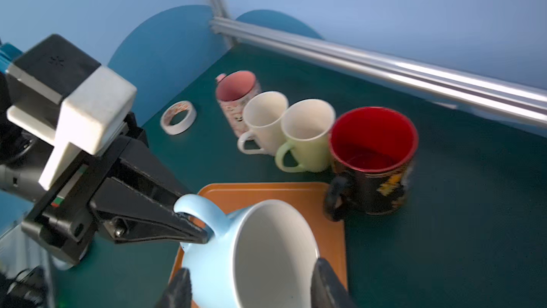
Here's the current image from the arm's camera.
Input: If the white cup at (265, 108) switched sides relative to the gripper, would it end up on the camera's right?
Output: No
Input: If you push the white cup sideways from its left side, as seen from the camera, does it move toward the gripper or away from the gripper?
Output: Away from the gripper
